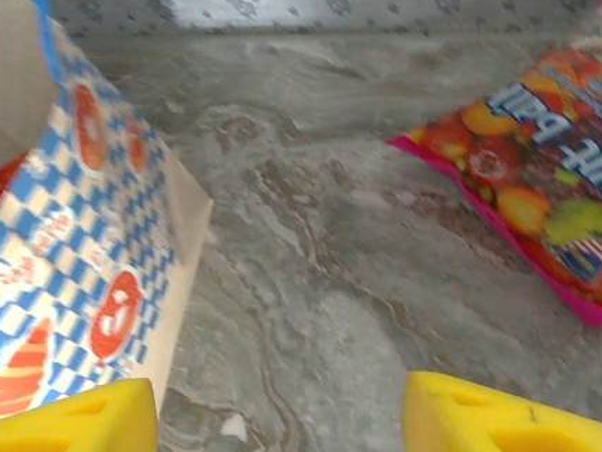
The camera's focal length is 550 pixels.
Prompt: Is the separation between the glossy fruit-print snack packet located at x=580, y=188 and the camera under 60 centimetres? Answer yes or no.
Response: Yes.

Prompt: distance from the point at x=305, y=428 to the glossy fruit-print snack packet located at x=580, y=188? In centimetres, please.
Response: 26.0

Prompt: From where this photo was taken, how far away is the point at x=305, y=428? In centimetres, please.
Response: 40.7

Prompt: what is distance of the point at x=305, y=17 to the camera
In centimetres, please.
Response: 62.1

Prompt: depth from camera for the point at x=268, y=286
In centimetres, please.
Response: 47.1

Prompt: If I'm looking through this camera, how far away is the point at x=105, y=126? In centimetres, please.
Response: 29.5

